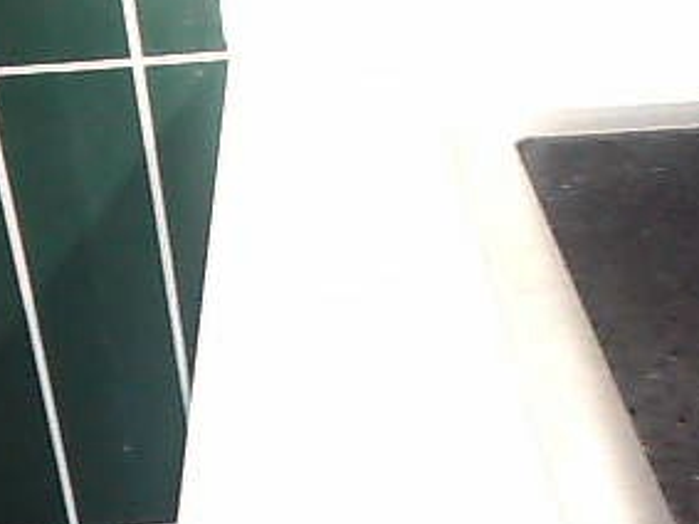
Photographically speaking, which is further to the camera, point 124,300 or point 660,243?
point 124,300

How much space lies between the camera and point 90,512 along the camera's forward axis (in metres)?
0.688

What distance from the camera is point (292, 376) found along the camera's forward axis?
308 millimetres

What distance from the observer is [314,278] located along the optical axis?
349 mm

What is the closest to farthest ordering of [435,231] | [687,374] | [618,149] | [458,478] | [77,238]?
1. [458,478]
2. [435,231]
3. [618,149]
4. [687,374]
5. [77,238]

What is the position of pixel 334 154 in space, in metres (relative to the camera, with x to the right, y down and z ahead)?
(-0.006, -0.041, 0.424)

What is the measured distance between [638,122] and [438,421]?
19.5 centimetres

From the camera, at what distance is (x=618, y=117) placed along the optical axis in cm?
43.8

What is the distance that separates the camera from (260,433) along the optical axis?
11.41 inches

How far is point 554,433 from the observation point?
28.3cm

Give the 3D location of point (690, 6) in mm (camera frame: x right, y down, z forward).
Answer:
(165, -123, 533)

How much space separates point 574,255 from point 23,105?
0.282 metres

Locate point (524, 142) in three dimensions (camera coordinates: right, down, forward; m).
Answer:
(0.067, -0.046, 0.426)

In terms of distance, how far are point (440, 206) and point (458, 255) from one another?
0.033 meters

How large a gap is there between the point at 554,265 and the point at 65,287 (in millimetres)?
339

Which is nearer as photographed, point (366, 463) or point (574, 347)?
point (366, 463)

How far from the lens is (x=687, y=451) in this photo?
0.507 meters

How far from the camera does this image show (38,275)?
60.3 centimetres

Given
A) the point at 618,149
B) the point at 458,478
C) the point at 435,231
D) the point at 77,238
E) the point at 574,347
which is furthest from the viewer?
the point at 77,238

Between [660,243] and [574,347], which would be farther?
[660,243]

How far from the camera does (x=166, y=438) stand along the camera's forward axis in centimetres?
66.3

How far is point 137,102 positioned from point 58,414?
0.655 feet

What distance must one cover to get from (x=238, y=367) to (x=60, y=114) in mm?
286
